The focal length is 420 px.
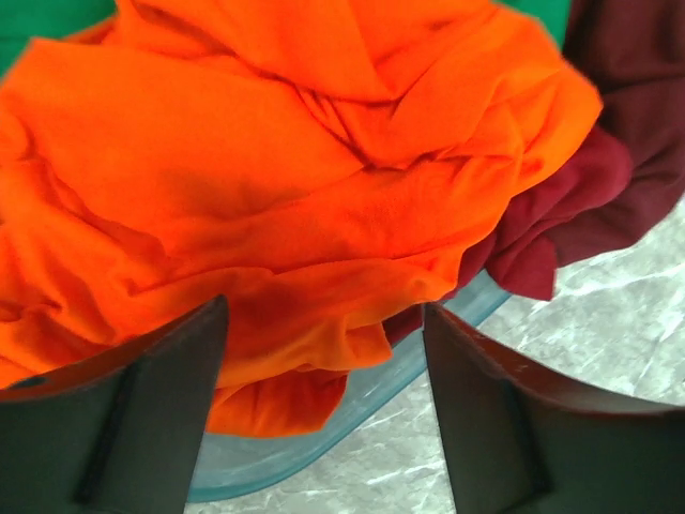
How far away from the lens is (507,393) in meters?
0.07

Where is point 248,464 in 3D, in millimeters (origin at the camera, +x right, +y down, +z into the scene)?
(-41, 92, 187)

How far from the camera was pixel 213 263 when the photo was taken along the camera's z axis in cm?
16.3

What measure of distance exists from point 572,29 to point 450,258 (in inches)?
5.12

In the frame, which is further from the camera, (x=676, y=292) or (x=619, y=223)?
(x=676, y=292)

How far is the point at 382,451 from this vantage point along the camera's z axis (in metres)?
0.29

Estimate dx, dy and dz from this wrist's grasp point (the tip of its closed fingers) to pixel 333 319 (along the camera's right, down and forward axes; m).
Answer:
(0.003, 0.005, 0.009)

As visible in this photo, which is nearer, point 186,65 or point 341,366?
point 186,65

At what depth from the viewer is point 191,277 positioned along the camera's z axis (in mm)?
159

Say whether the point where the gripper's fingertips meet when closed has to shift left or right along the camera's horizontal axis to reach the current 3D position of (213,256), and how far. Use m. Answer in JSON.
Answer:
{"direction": "left", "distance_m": 0.043}

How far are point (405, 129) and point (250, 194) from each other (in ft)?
0.20

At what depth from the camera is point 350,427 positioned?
19.2 centimetres

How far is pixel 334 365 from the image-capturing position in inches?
6.49

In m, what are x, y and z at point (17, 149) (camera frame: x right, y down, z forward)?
(-0.106, -0.036, 0.136)

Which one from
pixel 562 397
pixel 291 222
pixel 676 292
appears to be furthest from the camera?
pixel 676 292

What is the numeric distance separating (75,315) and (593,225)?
0.753 feet

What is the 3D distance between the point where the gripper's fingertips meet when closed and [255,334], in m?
0.03

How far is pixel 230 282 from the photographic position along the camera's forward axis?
0.534ft

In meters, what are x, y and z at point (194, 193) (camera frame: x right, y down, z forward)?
(-0.053, -0.024, 0.152)

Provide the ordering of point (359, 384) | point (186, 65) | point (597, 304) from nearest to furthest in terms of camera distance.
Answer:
point (186, 65), point (359, 384), point (597, 304)

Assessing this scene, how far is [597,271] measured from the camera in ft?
1.08

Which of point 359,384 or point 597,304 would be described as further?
point 597,304

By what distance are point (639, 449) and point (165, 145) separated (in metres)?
0.15

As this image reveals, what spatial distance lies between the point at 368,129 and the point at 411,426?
22.5 centimetres

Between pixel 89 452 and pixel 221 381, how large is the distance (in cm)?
9.6

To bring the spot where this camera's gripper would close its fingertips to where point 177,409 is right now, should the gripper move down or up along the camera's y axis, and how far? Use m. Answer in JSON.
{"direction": "down", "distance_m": 0.021}

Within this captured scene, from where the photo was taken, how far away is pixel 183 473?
0.11 meters
